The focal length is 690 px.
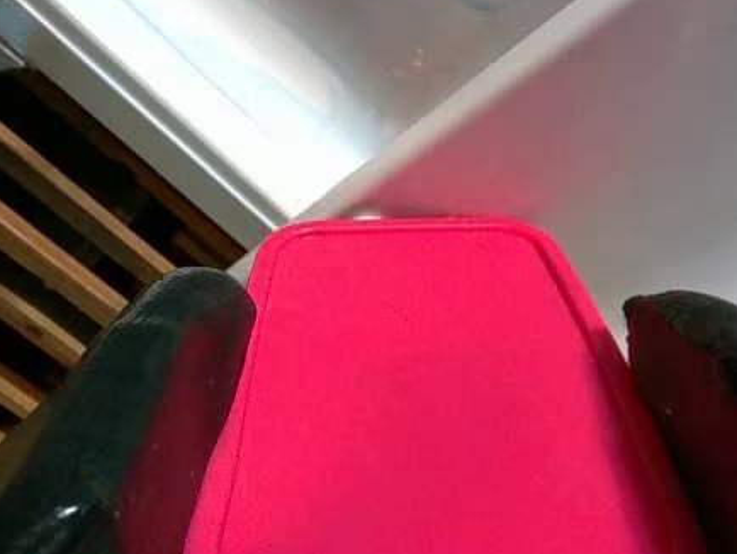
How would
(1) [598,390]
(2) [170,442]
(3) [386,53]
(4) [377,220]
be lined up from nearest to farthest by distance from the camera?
(2) [170,442] < (1) [598,390] < (4) [377,220] < (3) [386,53]

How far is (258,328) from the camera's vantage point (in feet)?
0.348

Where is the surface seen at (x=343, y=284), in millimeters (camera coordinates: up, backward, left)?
(-1, -115, 4)

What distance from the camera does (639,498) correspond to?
0.079 m

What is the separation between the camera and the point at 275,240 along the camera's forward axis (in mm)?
125

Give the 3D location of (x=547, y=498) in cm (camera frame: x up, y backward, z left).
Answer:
(-2.5, -8.0, -2.1)

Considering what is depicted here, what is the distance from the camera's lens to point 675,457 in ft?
0.273

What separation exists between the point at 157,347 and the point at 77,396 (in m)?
0.010

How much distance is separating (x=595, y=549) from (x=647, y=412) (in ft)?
0.076

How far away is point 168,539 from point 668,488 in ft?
0.183

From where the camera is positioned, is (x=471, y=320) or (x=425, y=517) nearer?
(x=425, y=517)

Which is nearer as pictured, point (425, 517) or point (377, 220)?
point (425, 517)

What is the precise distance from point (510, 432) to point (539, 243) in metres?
0.043

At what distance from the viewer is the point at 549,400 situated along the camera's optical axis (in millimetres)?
93

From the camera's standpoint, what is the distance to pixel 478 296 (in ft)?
0.367

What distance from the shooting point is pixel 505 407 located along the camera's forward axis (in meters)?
0.092

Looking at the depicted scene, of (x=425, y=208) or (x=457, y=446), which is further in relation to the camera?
(x=425, y=208)

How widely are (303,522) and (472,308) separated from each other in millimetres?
45

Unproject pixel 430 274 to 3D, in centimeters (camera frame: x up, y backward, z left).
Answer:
(0.1, -11.7, -1.1)

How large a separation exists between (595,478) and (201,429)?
4.7 centimetres

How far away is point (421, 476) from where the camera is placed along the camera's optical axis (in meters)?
0.084

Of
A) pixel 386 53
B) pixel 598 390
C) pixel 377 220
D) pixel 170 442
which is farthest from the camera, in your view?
pixel 386 53

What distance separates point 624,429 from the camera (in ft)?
0.288
